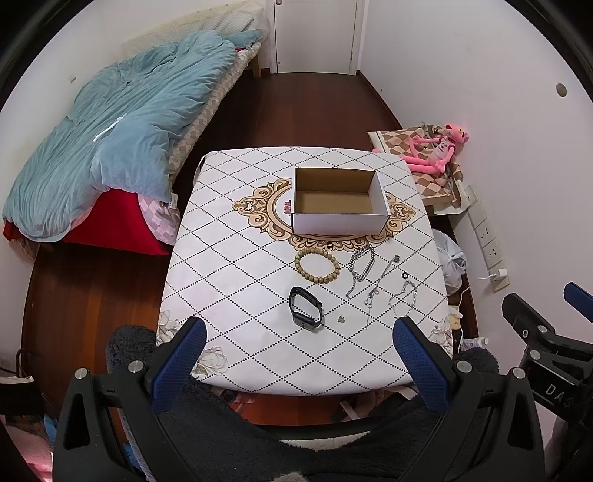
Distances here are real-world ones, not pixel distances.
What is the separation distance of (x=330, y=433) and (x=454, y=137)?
108.4 centimetres

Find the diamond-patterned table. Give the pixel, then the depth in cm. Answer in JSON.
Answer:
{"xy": [229, 282], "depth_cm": 41.0}

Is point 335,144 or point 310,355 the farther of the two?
point 335,144

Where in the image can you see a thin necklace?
[374,289]

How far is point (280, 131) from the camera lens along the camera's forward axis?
4.447 feet

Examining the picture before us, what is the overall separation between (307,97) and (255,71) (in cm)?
79.9

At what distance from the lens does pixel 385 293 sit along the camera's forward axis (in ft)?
1.312

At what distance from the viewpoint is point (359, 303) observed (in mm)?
392

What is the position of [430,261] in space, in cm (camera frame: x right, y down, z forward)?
(28.3, 2.2, 42.8)

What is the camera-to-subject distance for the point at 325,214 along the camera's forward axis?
39.6cm

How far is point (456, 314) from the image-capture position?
699 millimetres

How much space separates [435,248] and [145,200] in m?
0.756

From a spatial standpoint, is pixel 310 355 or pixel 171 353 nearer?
pixel 171 353

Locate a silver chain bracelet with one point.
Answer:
(361, 260)

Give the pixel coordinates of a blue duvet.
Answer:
(111,134)

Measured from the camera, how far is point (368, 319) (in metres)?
0.378

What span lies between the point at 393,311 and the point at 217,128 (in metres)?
1.605

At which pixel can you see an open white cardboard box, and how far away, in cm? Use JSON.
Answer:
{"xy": [340, 219], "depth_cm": 40.6}

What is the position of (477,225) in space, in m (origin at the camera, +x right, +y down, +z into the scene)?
(0.734, -0.109, 0.716)

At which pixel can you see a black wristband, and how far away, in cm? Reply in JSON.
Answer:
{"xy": [305, 309], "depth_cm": 38.9}

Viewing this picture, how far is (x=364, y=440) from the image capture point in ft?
0.873

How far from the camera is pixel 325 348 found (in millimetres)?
356

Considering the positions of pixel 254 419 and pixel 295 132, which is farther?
pixel 295 132
